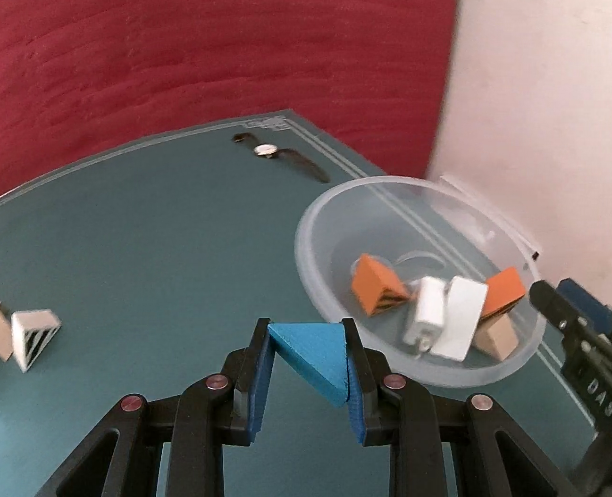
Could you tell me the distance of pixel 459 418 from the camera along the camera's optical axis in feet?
0.211

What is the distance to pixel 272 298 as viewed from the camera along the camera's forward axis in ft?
0.717

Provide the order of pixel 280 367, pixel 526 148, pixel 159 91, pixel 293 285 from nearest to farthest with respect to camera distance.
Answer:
1. pixel 280 367
2. pixel 293 285
3. pixel 159 91
4. pixel 526 148

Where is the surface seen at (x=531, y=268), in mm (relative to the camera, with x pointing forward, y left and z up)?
(215, -212, -18)

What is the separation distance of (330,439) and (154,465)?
4.68 inches

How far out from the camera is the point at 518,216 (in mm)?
644

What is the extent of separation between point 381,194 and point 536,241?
62.8cm

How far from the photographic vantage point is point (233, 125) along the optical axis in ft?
1.551

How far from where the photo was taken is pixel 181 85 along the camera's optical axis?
42.2cm

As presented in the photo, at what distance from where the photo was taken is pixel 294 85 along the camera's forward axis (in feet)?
1.701

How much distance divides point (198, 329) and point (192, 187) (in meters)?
0.194

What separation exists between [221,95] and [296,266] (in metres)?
0.402

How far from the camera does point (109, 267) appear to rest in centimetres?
22.7

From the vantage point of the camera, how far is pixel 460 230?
0.290 m

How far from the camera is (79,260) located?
0.749 feet

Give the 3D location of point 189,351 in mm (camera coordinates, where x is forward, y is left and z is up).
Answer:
(179, 79, -70)

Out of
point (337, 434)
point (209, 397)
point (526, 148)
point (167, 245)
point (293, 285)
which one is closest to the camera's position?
point (209, 397)

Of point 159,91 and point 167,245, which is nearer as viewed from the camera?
point 167,245

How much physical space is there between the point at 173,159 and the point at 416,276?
349 millimetres

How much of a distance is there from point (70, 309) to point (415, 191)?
1.188 feet

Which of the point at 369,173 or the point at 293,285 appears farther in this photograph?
the point at 369,173

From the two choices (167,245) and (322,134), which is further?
(322,134)

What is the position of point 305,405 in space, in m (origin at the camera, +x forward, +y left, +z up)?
(0.161, 0.001, -0.096)
